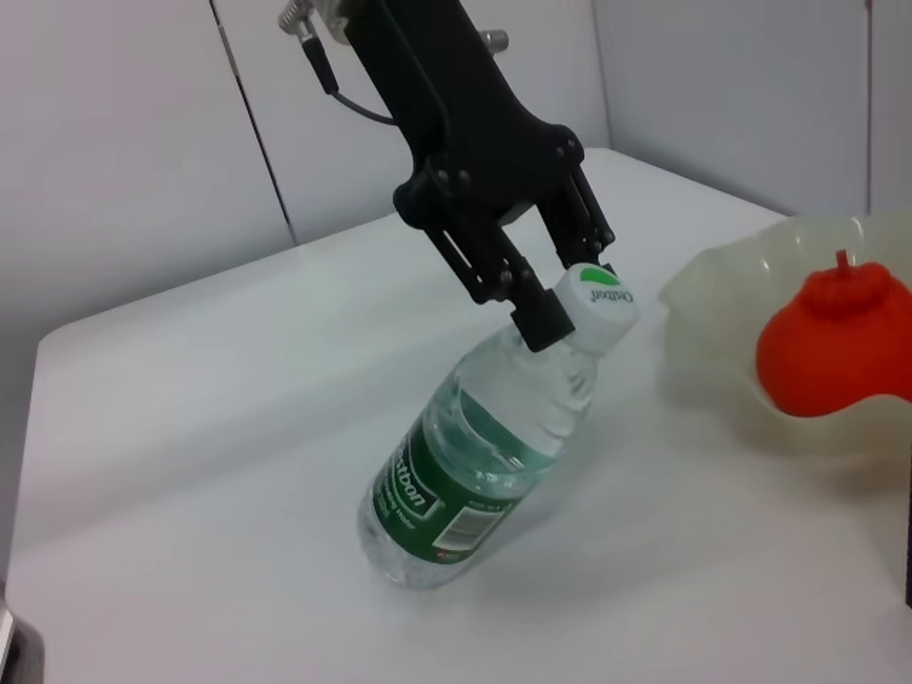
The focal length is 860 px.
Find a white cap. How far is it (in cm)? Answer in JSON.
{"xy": [600, 305], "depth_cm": 35.0}
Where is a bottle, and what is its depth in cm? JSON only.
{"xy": [492, 431], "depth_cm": 36.1}
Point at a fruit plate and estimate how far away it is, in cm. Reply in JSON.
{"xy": [733, 285], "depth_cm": 53.5}
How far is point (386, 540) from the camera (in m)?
0.403
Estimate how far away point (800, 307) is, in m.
0.453
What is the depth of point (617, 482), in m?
0.457
